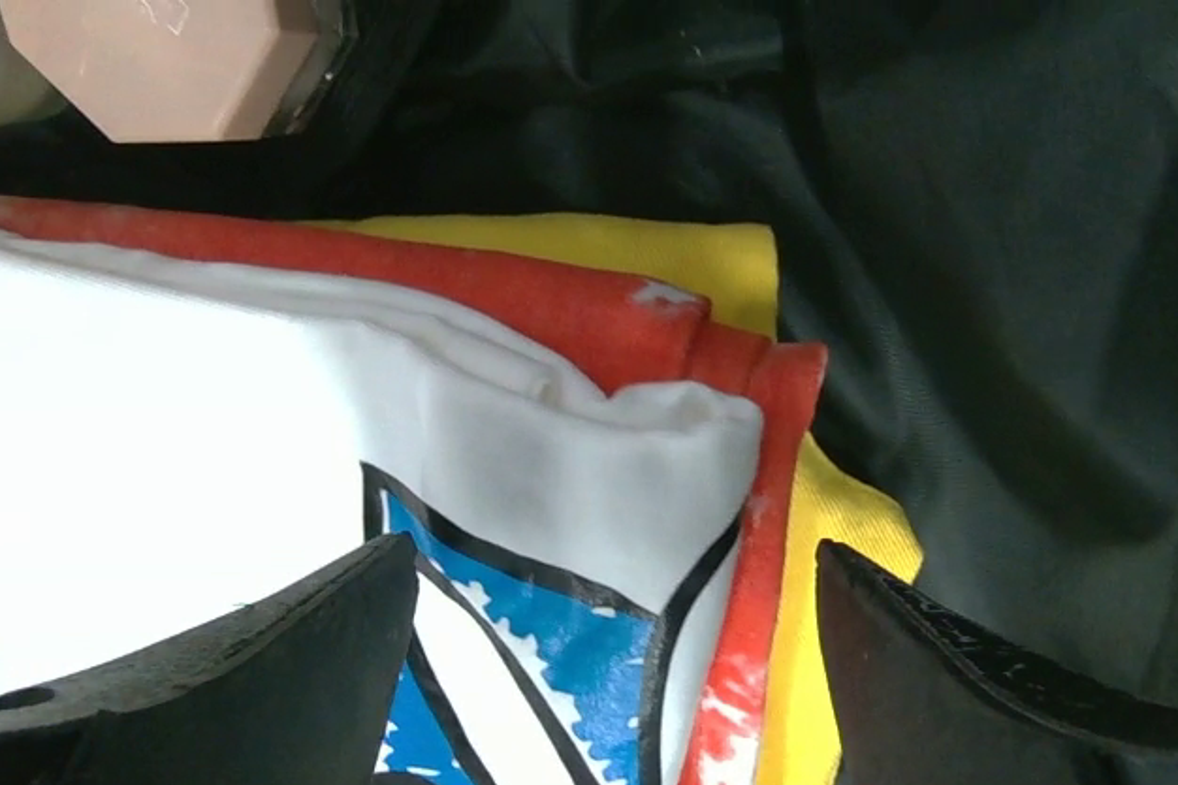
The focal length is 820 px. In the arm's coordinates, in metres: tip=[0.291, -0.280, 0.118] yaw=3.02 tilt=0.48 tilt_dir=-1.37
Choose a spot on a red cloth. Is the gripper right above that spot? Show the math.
Red cloth: at (638, 337)
Going straight down, the gripper lands at: (611, 552)
Offset right in the picture: about 0.001 m
Offset up in the picture: about 0.034 m
Picture right, in the arm's axes = (cos(yaw), sin(yaw)) = (cos(3.02), sin(3.02)) = (-0.993, 0.121)
Picture up, in the arm's axes = (-sin(yaw), cos(yaw)) = (-0.121, -0.993)
Move = offset right * picture right + offset up * picture up = 0.001 * (-0.993, 0.121) + 0.034 * (-0.121, -0.993) = (-0.005, -0.034) m
Target = tip + move = (0.291, -0.280) + (-0.005, -0.034) = (0.286, -0.314) m
Length of the move = sqrt((-0.005)^2 + (-0.034)^2) = 0.034 m
Lined up (within 0.02 m)? 0.034 >= 0.02, so no
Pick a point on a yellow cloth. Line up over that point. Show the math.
Yellow cloth: at (704, 258)
Going straight down, the gripper lands at: (611, 552)
Offset right in the picture: about 0.010 m
Offset up in the picture: about 0.044 m
Picture right, in the arm's axes = (cos(yaw), sin(yaw)) = (cos(3.02), sin(3.02)) = (-0.993, 0.121)
Picture up, in the arm's axes = (-sin(yaw), cos(yaw)) = (-0.121, -0.993)
Move = offset right * picture right + offset up * picture up = 0.010 * (-0.993, 0.121) + 0.044 * (-0.121, -0.993) = (-0.015, -0.042) m
Target = tip + move = (0.291, -0.280) + (-0.015, -0.042) = (0.276, -0.322) m
Length of the move = sqrt((-0.015)^2 + (-0.042)^2) = 0.045 m
Lined up to begin with (within 0.02 m)? 0.045 >= 0.02, so no
